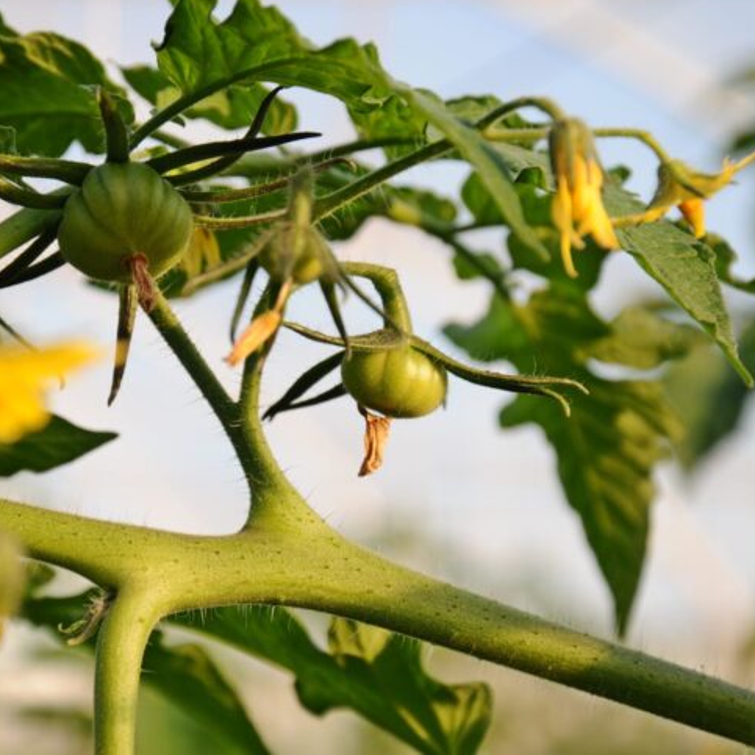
is the camera less than 20 cm away from the surface at <202, 47>
A) Yes
B) No
B
What's the range from the camera to the green unripe tomato at <124, 222>?
A) 33 cm
B) 52 cm
A
What's the distance from my viewpoint to the surface at <163, 561>?
A) 36 cm
B) 64 cm
C) 114 cm
D) 21 cm
A
The flower bud at <577, 189>: more than 53 cm from the lens or not?
A) No
B) Yes
A
Find the depth of the surface at <193, 563>.
A) 37 cm
B) 20 cm
A
Where along the depth axis is the surface at <643, 243>, counting from the camera?
A) 51 cm
B) 36 cm
B
